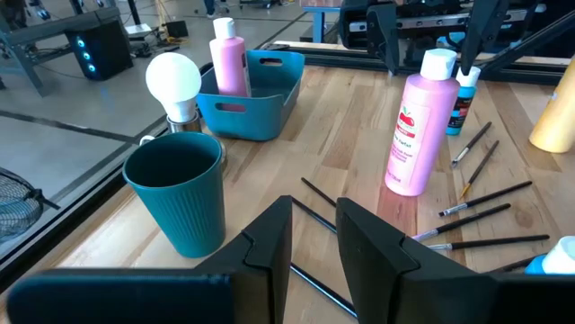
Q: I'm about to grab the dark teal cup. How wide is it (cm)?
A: 6.9 cm.
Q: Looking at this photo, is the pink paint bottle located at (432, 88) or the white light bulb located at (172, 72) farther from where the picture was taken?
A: The white light bulb.
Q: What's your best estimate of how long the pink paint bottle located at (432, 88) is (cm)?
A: 16.3 cm.
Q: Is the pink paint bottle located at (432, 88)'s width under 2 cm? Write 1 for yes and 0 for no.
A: 0
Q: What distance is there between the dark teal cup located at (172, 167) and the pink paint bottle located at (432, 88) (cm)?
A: 25.9 cm.
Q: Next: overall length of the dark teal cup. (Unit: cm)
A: 10.9 cm.
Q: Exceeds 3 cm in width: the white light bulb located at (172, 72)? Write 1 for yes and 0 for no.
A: 1
